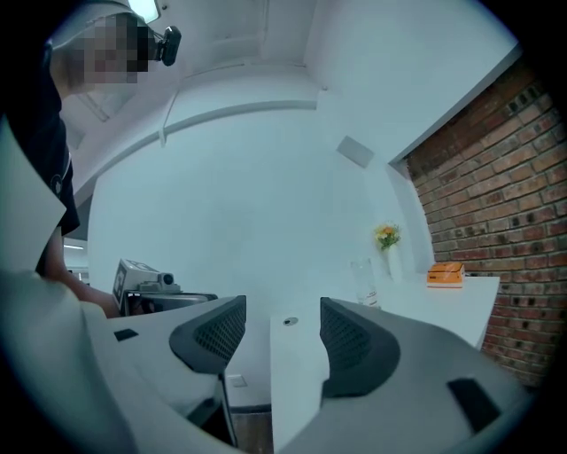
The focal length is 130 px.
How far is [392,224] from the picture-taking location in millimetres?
572

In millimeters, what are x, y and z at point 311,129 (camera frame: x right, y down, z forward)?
(194, -696, 821)

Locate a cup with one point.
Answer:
(363, 282)

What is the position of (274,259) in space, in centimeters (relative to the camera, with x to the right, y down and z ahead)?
(-4.8, 15.5, 63.8)

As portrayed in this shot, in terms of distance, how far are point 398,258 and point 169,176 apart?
139.4cm

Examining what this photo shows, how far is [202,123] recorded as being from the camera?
2.522 ft

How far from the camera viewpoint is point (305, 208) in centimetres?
70.1

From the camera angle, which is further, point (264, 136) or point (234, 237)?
point (264, 136)

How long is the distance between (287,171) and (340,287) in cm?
70.4

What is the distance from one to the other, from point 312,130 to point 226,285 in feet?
3.623

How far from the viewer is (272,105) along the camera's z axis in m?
0.808

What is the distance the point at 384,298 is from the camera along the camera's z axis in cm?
45.9

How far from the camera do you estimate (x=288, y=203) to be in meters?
0.697

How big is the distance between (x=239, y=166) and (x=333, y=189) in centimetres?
56.4

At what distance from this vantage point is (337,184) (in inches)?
29.47

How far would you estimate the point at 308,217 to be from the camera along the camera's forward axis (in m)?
0.693
